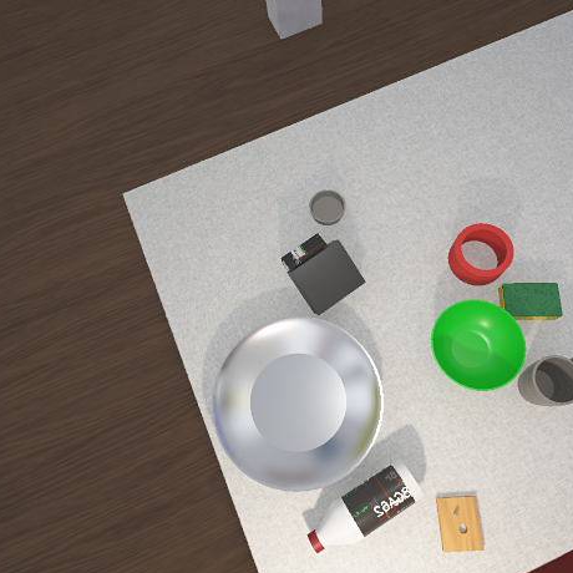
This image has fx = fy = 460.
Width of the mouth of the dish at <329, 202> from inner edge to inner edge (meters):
0.062 m
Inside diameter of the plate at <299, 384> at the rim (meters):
0.273 m
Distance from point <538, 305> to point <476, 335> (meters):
0.114 m
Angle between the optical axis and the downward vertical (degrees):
20°
